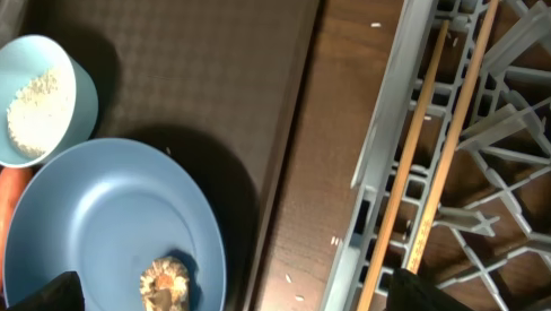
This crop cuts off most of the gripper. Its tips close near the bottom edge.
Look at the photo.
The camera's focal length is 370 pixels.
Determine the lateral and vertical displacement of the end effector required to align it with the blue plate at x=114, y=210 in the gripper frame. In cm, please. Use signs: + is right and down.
(-11.3, 10.2)
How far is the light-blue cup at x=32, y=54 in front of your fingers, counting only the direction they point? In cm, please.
28.3
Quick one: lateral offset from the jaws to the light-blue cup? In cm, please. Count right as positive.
-19.6
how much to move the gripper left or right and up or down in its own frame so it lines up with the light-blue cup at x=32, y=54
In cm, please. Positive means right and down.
(-19.6, -2.5)
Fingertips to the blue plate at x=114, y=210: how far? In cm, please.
26.3
